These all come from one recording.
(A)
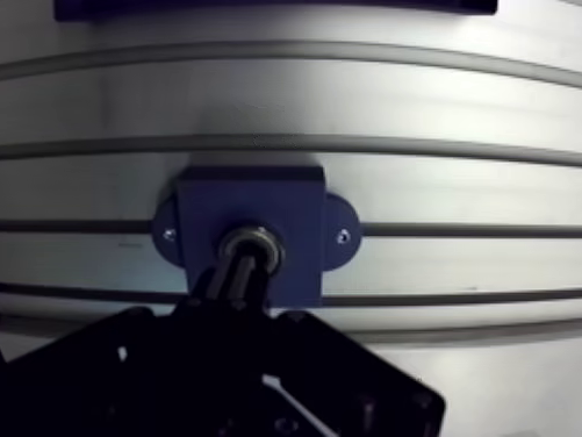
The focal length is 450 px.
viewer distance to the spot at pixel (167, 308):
27.8 centimeters
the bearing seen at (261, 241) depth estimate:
22.3 centimeters
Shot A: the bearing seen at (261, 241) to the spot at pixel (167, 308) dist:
9.8 centimeters
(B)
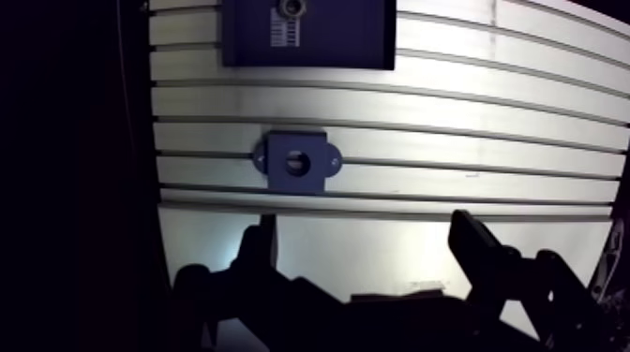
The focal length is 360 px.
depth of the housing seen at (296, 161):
48.7 centimeters
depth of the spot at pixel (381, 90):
45.3 centimeters
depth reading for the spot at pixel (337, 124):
47.2 centimeters
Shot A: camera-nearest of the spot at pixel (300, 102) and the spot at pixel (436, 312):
The spot at pixel (300, 102)
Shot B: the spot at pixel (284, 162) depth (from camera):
46.4 centimeters
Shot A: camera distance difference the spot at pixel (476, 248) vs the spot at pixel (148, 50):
3.9 centimeters
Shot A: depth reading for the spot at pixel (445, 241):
25.7 centimeters
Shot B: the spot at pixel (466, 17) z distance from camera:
40.6 centimeters
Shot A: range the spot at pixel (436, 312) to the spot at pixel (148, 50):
23.8 centimeters
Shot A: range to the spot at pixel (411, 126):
22.9 centimeters
